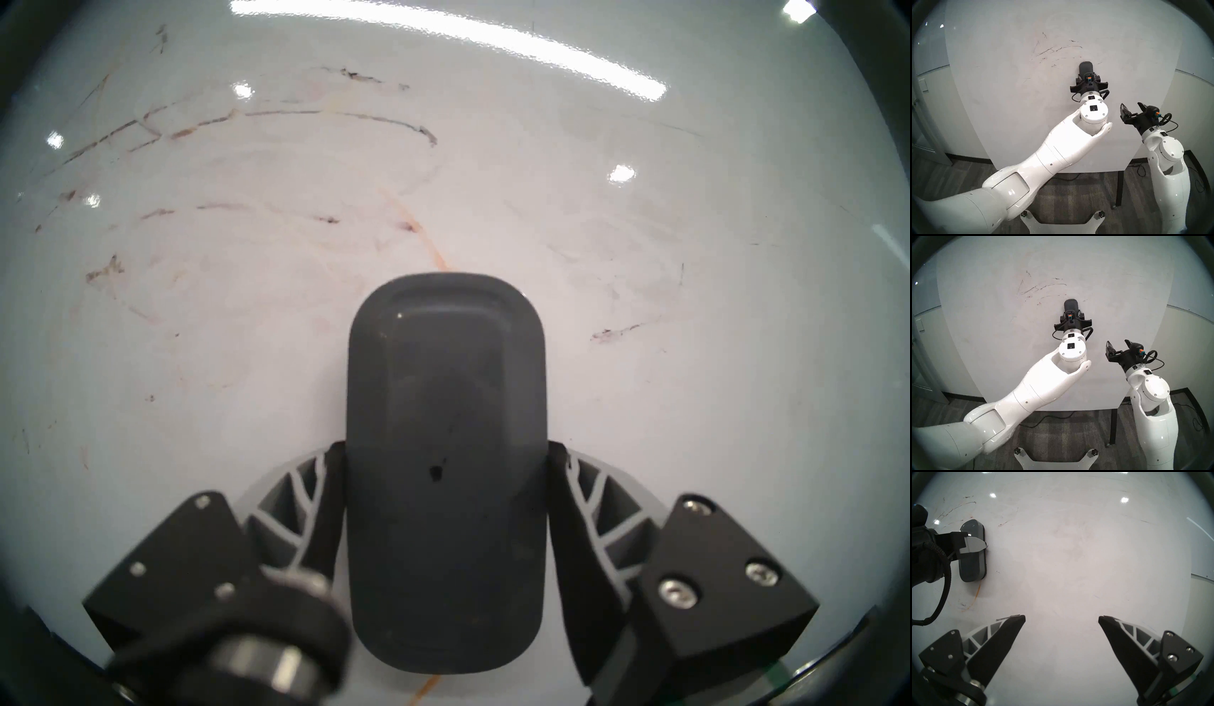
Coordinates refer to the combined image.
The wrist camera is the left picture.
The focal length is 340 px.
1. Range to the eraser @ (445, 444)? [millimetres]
93 mm
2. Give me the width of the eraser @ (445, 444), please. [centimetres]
5.8 cm
